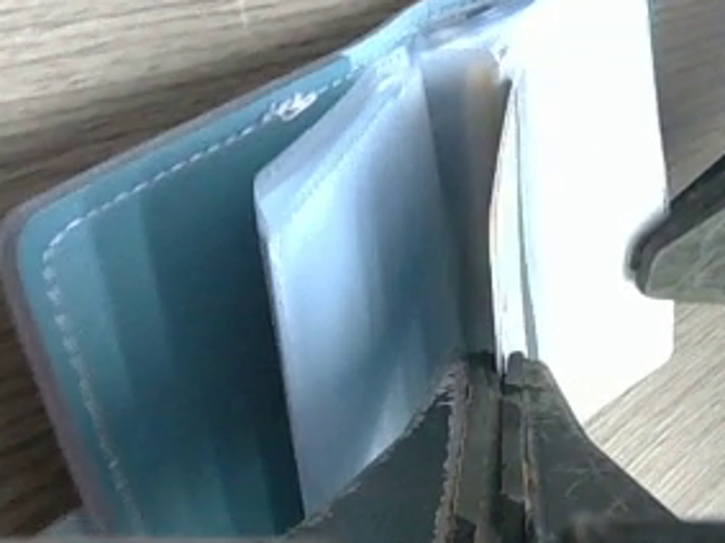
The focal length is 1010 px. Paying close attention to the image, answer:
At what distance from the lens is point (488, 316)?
0.170 metres

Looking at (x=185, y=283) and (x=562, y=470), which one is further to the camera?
(x=185, y=283)

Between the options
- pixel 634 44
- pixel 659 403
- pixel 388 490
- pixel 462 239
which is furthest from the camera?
pixel 659 403

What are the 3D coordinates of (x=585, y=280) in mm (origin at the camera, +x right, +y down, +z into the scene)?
(44, 2, 195)

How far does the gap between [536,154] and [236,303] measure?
0.064 m

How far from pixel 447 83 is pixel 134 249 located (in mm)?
59

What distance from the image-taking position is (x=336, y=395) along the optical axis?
0.144m

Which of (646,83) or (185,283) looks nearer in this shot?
(185,283)

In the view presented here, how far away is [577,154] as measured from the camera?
0.608 feet

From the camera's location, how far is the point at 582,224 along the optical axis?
0.192 m

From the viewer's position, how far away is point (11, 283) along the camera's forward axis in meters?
0.122

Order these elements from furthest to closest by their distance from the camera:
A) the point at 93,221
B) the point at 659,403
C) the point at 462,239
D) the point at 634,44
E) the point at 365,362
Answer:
the point at 659,403 > the point at 634,44 > the point at 462,239 > the point at 365,362 > the point at 93,221

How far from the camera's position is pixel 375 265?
0.151m

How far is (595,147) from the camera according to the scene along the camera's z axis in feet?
0.620

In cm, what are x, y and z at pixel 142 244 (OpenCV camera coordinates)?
(-2.6, -0.3, 12.9)

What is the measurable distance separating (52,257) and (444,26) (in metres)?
0.079

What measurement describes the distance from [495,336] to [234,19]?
0.215 ft

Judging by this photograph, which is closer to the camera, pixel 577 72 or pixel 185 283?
pixel 185 283

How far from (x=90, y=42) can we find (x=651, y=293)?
126mm

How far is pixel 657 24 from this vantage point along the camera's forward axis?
0.758 ft

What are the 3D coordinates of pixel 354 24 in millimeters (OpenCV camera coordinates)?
(-1, -40, 165)

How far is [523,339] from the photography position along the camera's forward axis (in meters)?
0.179
